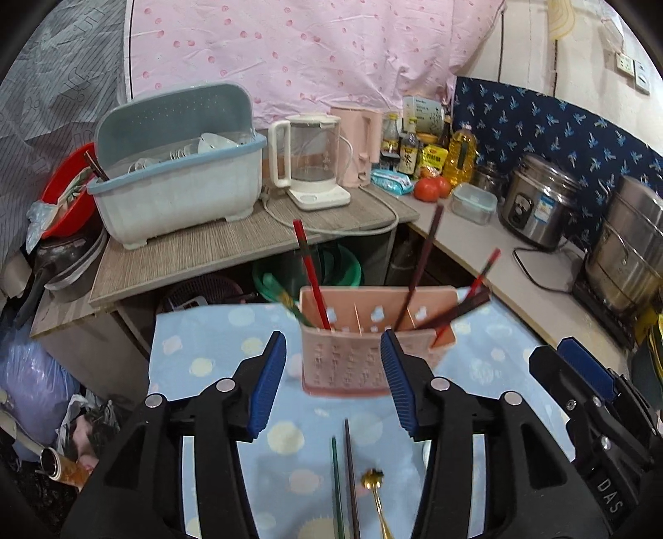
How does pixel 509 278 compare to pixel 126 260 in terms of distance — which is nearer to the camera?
pixel 126 260

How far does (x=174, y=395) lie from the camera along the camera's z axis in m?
0.285

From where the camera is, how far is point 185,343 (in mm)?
360

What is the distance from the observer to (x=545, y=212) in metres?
0.536

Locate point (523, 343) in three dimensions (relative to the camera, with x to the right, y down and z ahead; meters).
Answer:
(0.381, 0.147, 0.389)

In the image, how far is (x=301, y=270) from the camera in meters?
0.737

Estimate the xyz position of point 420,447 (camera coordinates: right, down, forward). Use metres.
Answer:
(0.114, 0.231, 0.257)

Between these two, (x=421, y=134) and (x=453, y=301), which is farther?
(x=421, y=134)

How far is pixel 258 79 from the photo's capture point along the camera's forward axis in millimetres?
560

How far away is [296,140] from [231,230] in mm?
264

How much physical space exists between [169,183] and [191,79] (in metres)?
0.361

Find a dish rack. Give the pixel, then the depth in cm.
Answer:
[178, 183], 40.7 cm

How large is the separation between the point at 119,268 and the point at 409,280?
2.932 feet

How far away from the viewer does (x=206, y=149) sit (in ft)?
1.640

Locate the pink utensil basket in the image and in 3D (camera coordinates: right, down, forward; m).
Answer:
[344, 361], at (0.013, 0.100, 0.266)

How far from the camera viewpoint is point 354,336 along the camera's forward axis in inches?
9.19

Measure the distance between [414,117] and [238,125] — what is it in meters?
0.740

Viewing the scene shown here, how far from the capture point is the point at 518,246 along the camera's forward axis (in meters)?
0.611

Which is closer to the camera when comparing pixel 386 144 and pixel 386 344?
pixel 386 344
